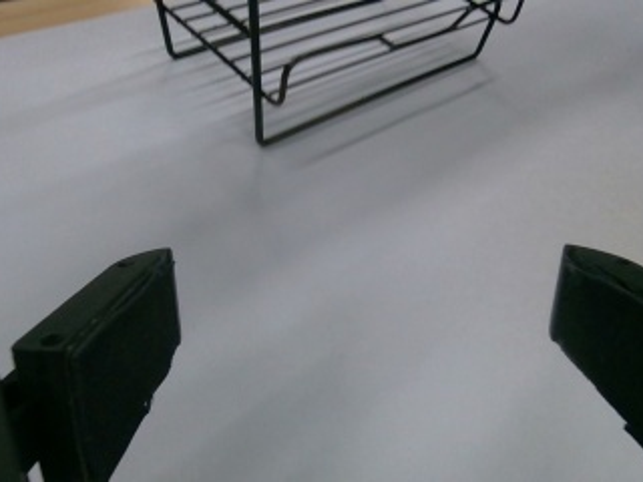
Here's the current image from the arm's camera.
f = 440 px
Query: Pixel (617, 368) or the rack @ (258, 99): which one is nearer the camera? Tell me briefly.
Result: Pixel (617, 368) is nearer.
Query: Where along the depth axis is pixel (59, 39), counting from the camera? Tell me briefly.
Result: 29.4 cm.
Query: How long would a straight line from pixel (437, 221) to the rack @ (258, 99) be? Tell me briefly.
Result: Close to 10.9 cm.
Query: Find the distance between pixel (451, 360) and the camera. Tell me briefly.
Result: Its depth is about 17.7 cm.
